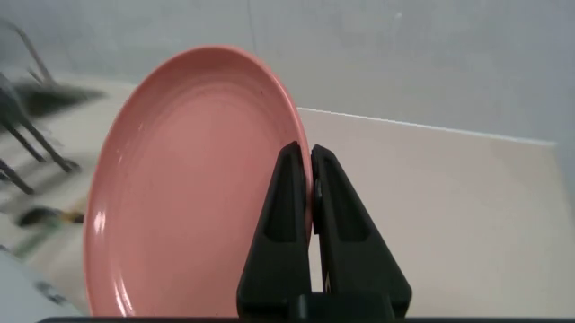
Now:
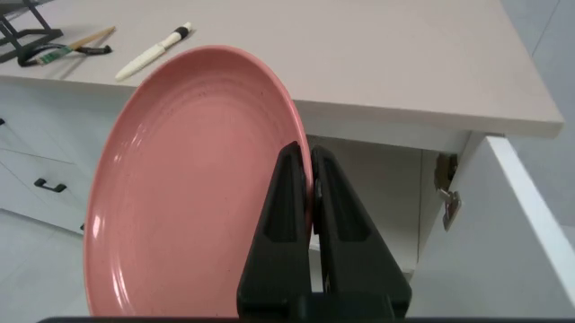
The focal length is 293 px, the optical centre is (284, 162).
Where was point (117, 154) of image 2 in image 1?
moved
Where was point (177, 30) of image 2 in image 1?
hidden
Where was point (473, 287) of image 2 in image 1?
out of view
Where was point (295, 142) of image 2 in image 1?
on the gripper
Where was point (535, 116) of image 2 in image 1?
out of view
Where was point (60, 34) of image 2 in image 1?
[73, 168]
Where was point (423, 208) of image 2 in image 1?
out of view
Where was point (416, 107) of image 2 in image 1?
out of view
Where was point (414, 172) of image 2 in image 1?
out of view
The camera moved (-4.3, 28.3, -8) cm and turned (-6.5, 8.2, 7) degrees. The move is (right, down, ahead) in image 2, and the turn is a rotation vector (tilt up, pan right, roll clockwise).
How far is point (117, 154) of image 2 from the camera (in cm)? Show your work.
Match in image 1: it moved, so can't triangulate
Estimated depth ≈ 19.8 cm
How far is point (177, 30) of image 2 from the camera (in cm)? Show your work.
Match in image 1: hidden, so can't triangulate
Estimated depth ≈ 47.0 cm
